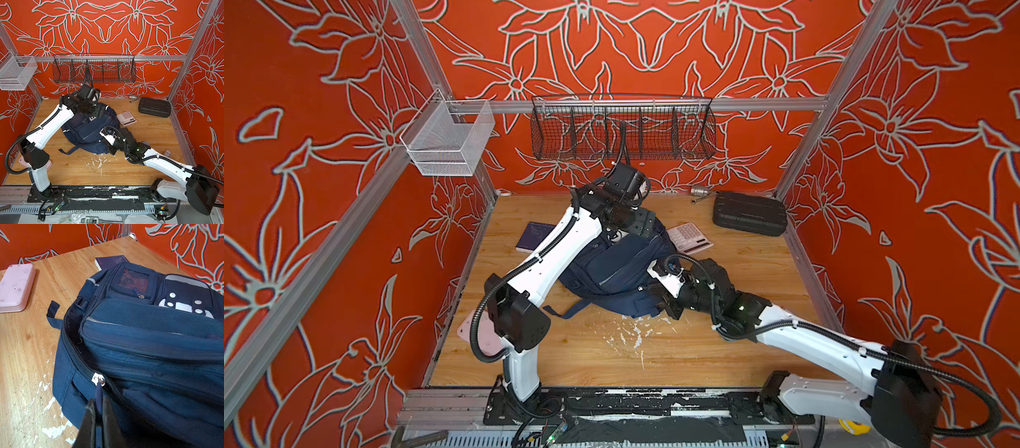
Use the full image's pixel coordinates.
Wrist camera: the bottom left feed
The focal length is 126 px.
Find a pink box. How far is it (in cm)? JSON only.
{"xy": [13, 287], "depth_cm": 38.5}
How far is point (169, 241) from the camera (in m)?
0.53
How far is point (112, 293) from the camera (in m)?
0.34
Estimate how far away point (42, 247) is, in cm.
54.9
